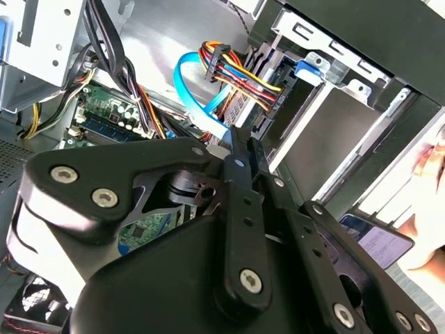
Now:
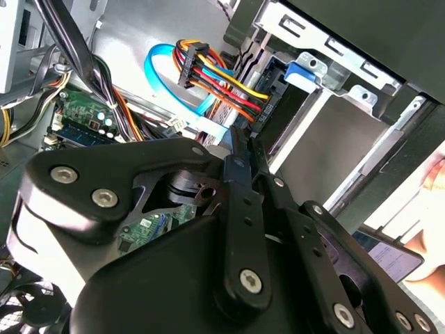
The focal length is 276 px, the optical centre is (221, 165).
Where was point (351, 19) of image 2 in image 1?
[350, 25]
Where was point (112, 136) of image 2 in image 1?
[131, 127]
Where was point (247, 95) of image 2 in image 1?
[262, 88]
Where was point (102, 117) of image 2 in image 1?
[122, 111]
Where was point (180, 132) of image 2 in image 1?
[193, 125]
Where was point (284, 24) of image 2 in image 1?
[296, 29]
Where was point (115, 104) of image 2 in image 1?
[139, 98]
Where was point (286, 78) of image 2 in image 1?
[296, 74]
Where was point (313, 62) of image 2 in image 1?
[319, 60]
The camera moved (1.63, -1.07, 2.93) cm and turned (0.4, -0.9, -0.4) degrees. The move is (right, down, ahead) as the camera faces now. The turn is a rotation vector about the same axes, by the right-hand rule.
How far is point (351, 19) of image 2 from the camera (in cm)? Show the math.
In image 1: (350, 25)
Lens distortion: small
Without the rotation = (350, 25) rotated by (-0.4, 0.9, 0.4) degrees = (356, 27)
Disparity in y = 27 - 19 = 8 px, too small to triangulate
Depth ≈ 11.9 cm
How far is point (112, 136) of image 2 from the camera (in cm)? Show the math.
In image 1: (131, 127)
Lens distortion: small
Without the rotation = (131, 127) rotated by (-0.4, 0.9, 0.4) degrees = (136, 129)
Disparity in x = 136 - 112 = 24 px
Pixels from centre = 136 - 221 = -85 px
Depth = (focal length * move right - pixels from centre * move ahead) / disparity = (276 * 1.63 - (-85) * 2.93) / 24 = (449.88 - (-249.05)) / 24 = 698.93 / 24 = 29.1 cm
